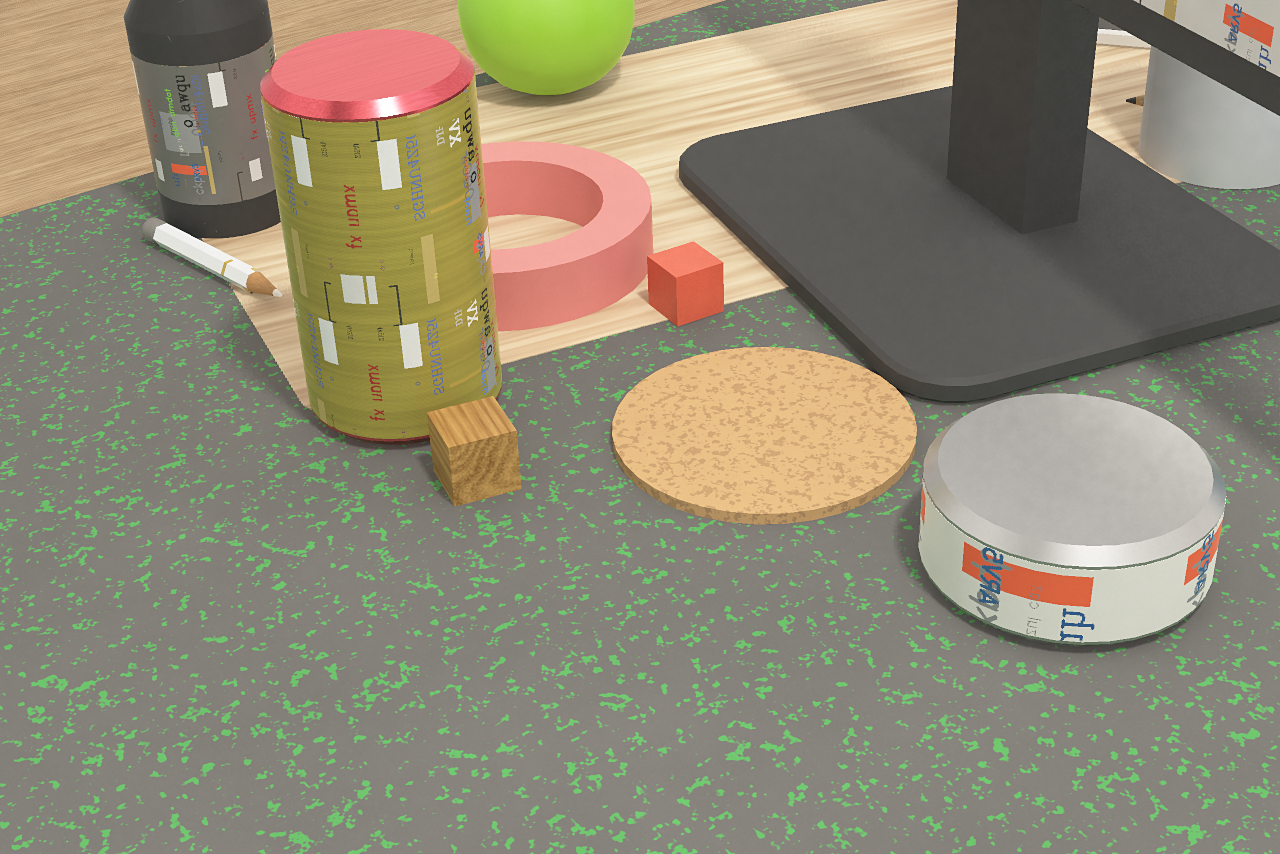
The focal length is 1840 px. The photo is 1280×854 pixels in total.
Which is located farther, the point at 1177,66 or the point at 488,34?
the point at 488,34

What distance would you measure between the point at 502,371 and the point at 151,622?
0.539ft

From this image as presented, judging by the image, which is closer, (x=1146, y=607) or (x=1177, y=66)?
(x=1146, y=607)

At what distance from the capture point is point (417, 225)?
0.565 meters

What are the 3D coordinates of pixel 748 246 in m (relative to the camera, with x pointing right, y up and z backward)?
(0.042, 0.070, -0.713)

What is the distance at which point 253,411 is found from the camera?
2.070ft

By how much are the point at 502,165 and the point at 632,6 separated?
137 mm

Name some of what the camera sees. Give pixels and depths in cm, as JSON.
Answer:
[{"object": "pencil", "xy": [208, 257], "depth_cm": 71.0}, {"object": "block", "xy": [685, 283], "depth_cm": 66.1}]

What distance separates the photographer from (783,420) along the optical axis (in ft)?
1.992

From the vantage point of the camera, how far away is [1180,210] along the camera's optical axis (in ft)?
2.328

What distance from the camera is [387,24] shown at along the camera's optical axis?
2698 millimetres

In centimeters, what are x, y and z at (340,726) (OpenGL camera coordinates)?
(-8.1, -8.1, -49.6)

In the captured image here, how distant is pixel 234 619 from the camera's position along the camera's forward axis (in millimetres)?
536

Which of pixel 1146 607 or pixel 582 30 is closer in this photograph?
pixel 1146 607

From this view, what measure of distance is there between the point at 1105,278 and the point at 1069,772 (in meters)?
0.248

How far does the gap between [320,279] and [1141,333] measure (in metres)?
0.279

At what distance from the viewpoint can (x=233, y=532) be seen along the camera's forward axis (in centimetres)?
57.2

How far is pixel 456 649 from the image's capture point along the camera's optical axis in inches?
20.53
